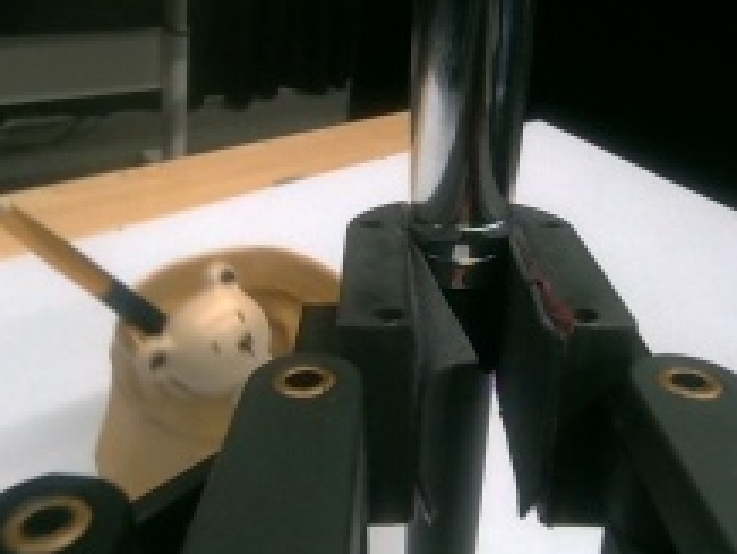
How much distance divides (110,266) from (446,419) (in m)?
0.32

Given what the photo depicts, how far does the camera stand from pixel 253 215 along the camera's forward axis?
43.5 centimetres

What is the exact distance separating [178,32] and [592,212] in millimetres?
1441

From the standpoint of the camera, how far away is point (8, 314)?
33.1 centimetres

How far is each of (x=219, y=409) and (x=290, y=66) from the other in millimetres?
2419

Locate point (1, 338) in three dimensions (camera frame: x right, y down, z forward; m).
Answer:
(-0.156, 0.026, 0.319)

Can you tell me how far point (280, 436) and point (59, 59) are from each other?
5.858 ft

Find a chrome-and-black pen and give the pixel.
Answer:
[473, 79]

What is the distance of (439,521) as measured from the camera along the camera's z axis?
9.9cm

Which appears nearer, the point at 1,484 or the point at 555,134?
the point at 1,484

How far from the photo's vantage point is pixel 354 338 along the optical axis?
75 mm

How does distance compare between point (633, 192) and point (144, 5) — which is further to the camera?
point (144, 5)

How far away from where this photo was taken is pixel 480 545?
0.26 metres

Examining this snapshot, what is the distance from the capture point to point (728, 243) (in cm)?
50.1

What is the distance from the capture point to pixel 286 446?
6.2cm

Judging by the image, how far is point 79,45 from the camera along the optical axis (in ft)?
5.40

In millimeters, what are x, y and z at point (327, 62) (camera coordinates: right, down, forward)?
(-144, -761, 2586)

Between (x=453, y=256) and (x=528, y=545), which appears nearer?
(x=453, y=256)
